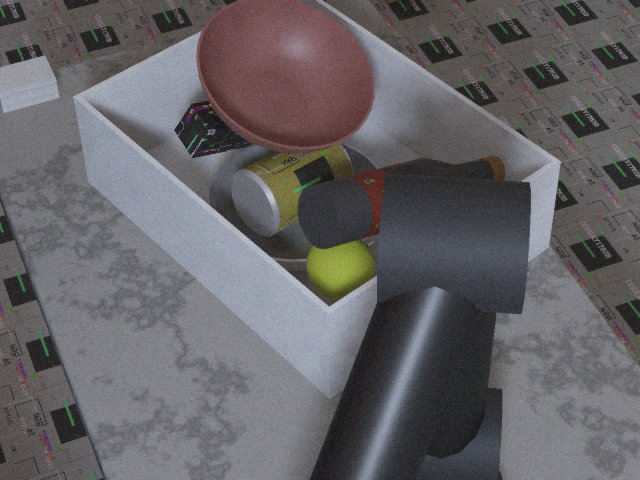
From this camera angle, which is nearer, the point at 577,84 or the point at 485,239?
the point at 485,239

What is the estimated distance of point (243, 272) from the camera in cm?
138.3

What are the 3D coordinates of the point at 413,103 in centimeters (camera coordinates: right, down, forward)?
(10.0, -14.6, 156.0)

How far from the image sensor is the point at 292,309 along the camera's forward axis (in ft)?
4.390

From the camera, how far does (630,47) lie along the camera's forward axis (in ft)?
9.832

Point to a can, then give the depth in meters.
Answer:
[282, 185], 1.450 meters

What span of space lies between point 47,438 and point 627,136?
124.6cm

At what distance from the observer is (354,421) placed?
982 millimetres

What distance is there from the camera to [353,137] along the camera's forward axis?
5.334 feet

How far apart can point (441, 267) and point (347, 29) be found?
2.226ft

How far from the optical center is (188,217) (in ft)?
4.662

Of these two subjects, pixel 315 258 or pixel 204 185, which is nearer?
pixel 315 258

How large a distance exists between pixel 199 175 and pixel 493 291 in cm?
67.5

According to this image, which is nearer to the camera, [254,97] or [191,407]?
[191,407]

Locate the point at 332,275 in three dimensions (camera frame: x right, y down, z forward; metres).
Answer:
(0.012, 0.033, 1.365)

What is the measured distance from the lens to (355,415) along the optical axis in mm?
983

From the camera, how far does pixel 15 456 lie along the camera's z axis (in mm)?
2292

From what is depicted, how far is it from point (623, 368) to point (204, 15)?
6.182 feet
